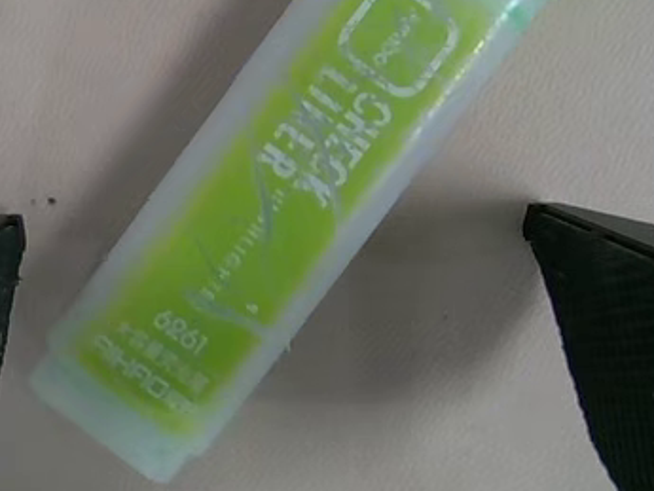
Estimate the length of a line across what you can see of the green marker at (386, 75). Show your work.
True size ≈ 2.2 cm
Endpoints: (292, 4), (449, 123)
Size in the image = √((449 − 292)² + (123 − 4)²) = 197 px
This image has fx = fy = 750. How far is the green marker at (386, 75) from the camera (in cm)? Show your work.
Depth = focal length × true size ÷ size in the image = 750 × 2.2 ÷ 197 = 8.4 cm
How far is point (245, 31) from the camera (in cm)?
9.9
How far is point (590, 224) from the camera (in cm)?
8.1
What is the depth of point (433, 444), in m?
0.10
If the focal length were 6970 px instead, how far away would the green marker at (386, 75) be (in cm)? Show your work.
Depth = focal length × true size ÷ size in the image = 6970 × 2.2 ÷ 197 = 77.8 cm
